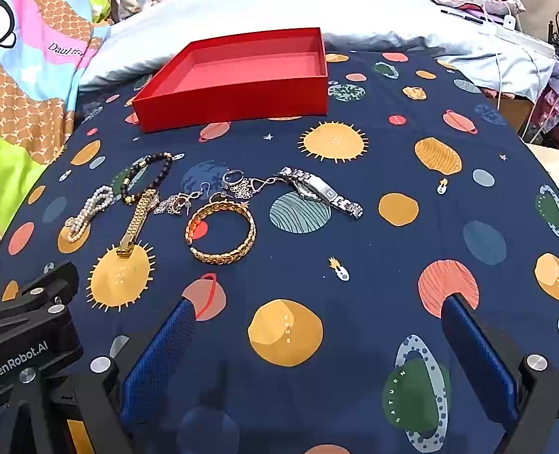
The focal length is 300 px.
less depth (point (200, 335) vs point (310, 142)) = point (200, 335)
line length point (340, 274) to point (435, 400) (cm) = 11
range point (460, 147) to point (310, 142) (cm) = 16
